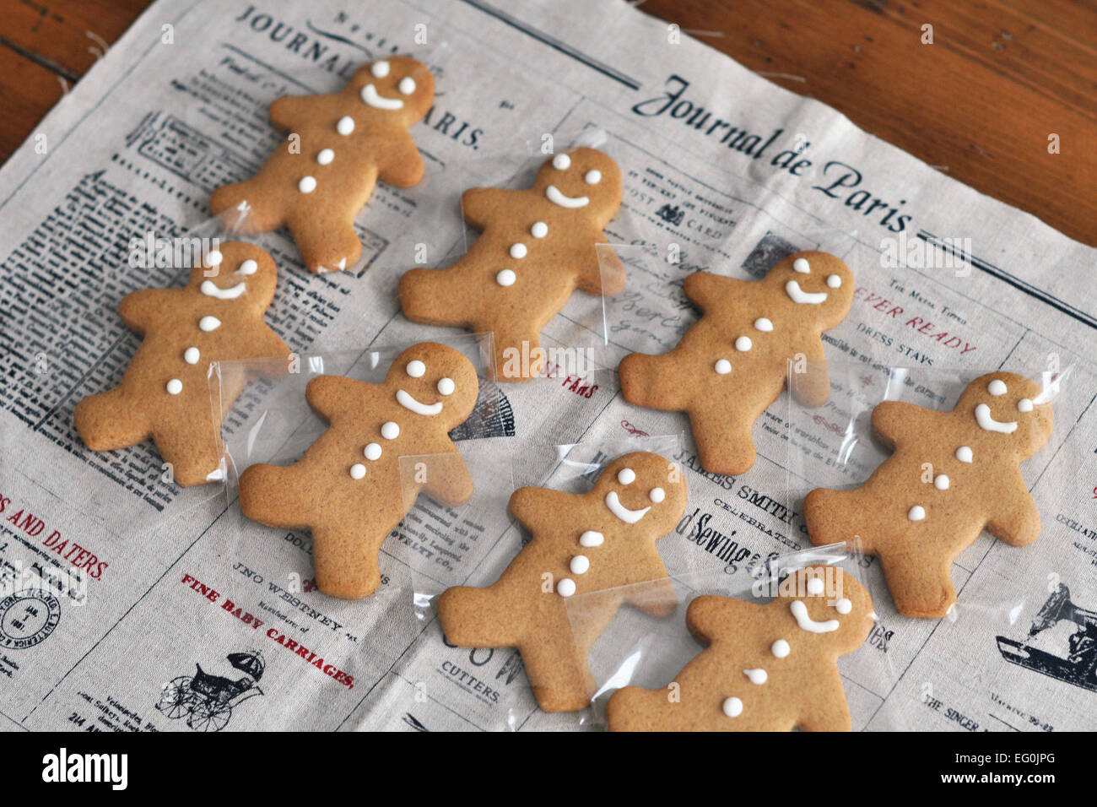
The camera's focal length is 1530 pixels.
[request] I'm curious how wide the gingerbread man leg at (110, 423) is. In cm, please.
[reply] 2.2 cm
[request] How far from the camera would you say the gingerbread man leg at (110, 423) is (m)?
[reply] 0.534 m
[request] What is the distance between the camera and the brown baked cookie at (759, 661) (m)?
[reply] 0.499 m
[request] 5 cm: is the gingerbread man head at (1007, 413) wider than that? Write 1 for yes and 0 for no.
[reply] 0
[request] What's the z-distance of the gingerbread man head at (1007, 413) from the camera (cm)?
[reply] 53.1 cm
